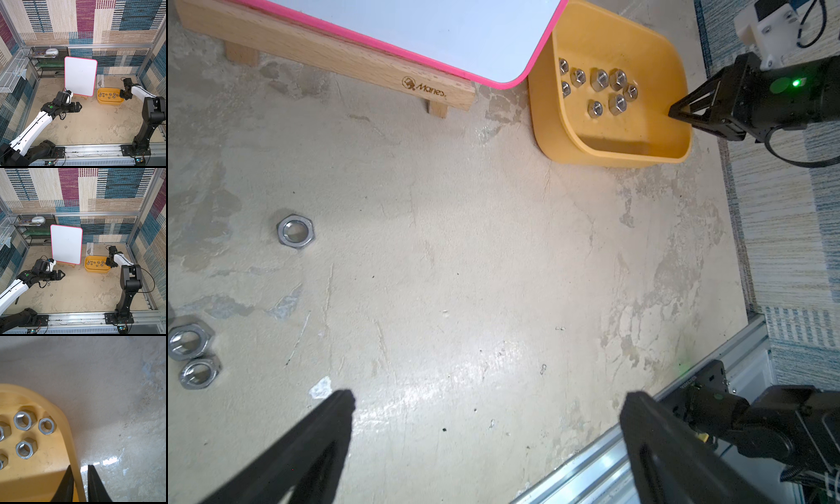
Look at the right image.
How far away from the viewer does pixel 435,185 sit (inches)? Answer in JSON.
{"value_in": 11.0}

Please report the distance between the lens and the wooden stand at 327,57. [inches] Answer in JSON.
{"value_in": 7.4}

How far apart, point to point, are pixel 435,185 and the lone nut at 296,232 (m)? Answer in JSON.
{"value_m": 0.124}

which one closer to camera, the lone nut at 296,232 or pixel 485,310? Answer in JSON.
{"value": "lone nut at 296,232"}

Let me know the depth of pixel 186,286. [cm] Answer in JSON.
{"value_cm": 18.6}

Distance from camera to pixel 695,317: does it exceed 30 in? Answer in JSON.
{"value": false}

